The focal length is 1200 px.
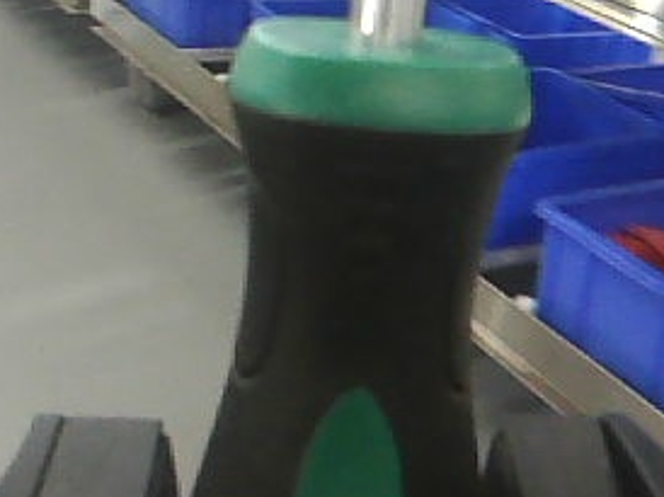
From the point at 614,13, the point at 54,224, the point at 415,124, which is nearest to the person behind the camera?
the point at 415,124

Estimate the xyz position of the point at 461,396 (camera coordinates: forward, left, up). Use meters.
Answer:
(0.118, -0.013, -0.014)

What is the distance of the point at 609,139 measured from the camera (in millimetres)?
1764

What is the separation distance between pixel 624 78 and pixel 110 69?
4.891 ft

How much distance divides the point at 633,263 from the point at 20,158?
1.682 metres

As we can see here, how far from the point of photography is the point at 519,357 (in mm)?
1580

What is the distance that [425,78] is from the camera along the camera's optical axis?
0.335ft

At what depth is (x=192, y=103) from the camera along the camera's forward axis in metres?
2.291

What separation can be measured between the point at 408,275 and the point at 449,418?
0.014 m

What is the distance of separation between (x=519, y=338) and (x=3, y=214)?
130.3 cm

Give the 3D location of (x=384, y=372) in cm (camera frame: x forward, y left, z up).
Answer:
(10.9, -0.5, -1.1)

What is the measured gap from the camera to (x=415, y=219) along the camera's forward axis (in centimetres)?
10.6

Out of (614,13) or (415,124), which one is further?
(614,13)

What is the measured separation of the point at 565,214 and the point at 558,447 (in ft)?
4.771

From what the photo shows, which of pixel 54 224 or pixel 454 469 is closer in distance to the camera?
pixel 454 469

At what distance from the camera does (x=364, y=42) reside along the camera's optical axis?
4.08 inches

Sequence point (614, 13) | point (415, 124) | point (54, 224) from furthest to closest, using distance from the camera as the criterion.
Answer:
point (54, 224)
point (614, 13)
point (415, 124)

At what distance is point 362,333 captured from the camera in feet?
0.356

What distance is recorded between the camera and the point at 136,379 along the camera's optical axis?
2003 mm

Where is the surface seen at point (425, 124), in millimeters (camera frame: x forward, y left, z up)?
(103, -8, 11)

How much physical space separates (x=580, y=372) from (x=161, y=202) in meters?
1.257

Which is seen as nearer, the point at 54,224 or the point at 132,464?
the point at 132,464

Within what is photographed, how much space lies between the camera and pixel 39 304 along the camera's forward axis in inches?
86.20
